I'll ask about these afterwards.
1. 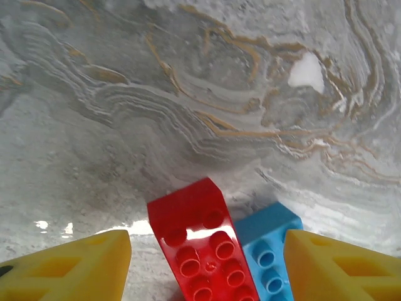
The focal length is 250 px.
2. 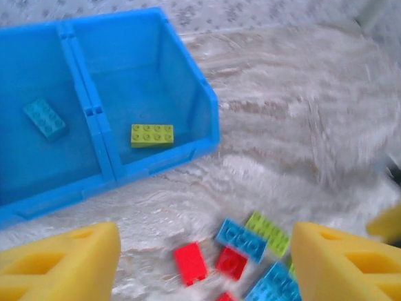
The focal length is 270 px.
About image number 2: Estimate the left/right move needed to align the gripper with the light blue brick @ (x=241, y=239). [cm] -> Looks like 5.0 cm right.
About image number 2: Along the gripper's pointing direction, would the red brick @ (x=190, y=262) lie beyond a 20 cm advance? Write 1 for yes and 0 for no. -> 0
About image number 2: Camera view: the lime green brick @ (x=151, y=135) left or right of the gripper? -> The answer is left.
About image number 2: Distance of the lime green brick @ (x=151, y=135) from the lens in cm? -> Close to 41.5 cm.
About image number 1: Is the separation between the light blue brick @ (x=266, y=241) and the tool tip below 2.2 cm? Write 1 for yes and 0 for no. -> 0
